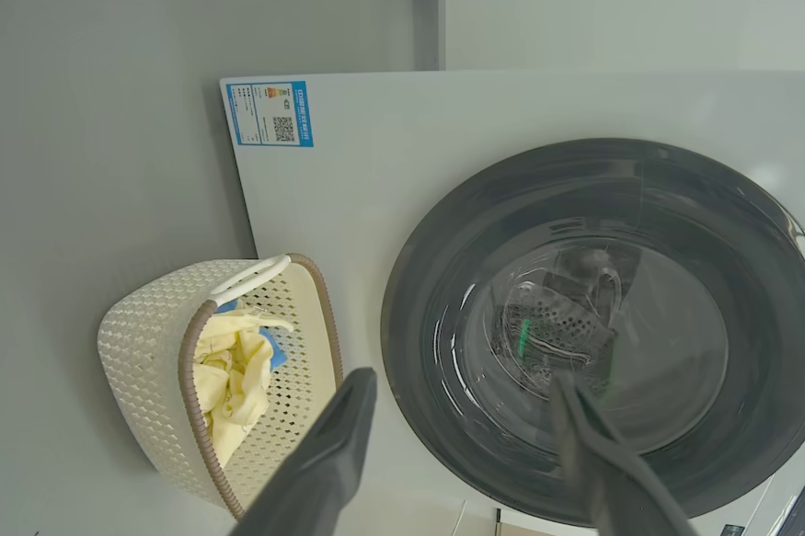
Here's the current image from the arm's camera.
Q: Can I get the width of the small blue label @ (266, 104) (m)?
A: 0.065
